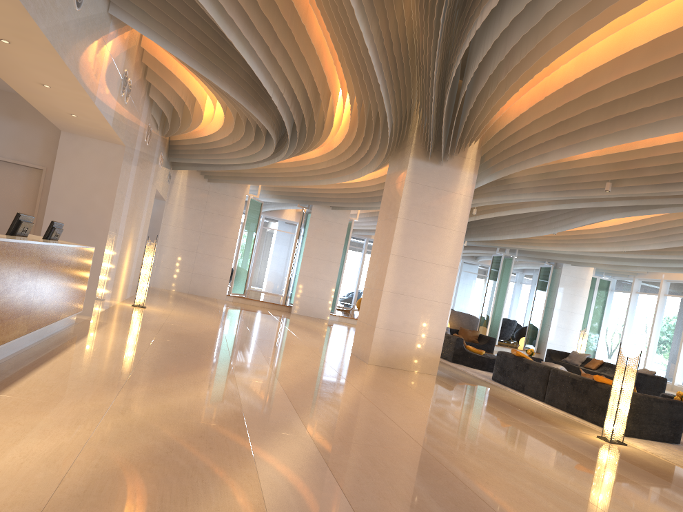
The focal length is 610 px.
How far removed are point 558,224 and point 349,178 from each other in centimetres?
514

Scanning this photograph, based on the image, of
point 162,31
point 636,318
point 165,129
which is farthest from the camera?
point 636,318

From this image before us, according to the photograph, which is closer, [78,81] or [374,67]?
[78,81]

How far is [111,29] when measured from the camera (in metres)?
6.96

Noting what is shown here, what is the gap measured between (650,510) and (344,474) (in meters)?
2.43

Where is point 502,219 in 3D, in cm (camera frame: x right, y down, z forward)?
(453, -102, 1713)

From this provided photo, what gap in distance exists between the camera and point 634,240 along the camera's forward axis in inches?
587

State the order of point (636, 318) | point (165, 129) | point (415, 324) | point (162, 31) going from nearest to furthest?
point (162, 31)
point (415, 324)
point (165, 129)
point (636, 318)

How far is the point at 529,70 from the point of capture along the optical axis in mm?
7124

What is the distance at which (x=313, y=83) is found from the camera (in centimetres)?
901

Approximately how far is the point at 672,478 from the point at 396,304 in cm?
521

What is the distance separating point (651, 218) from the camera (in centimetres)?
1322

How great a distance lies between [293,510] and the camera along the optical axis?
3.14 meters

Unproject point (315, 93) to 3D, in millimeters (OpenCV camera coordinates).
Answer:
(-383, -2460, 9459)

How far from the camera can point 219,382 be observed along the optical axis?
612 centimetres

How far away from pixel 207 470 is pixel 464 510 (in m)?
1.57

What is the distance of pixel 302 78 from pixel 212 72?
1.18 metres

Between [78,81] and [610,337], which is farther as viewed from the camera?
[610,337]

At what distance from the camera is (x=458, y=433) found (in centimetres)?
593

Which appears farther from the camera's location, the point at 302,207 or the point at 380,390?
the point at 302,207

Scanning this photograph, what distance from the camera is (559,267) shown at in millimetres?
21756

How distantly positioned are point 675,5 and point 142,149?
8.72 metres

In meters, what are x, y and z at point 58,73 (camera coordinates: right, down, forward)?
(-2.59, -1.67, 5.81)
